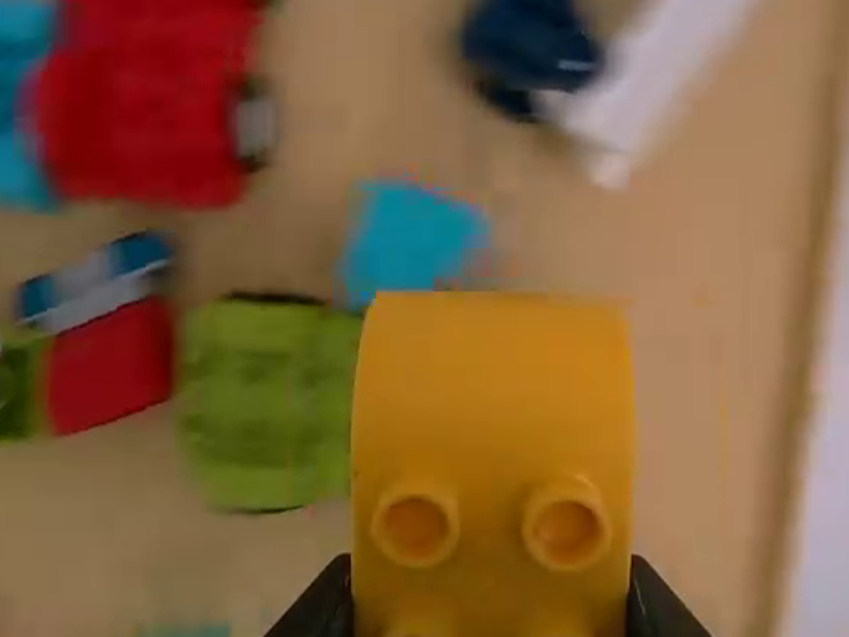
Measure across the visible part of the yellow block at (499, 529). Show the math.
True size ≈ 3.2 cm
Endpoints: (353, 529), (632, 529)
Apparent size = 632 - 353 = 279 px
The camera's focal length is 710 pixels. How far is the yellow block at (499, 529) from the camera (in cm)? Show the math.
Distance from the camera = focal length × true size / apparent size = 710 × 3.2 / 279 = 8.1 cm
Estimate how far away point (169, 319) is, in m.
0.217
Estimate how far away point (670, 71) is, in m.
0.173
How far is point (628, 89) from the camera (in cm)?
17.3
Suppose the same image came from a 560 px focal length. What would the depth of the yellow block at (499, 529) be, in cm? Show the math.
Distance from the camera = focal length × true size / apparent size = 560 × 3.2 / 279 = 6.4 cm
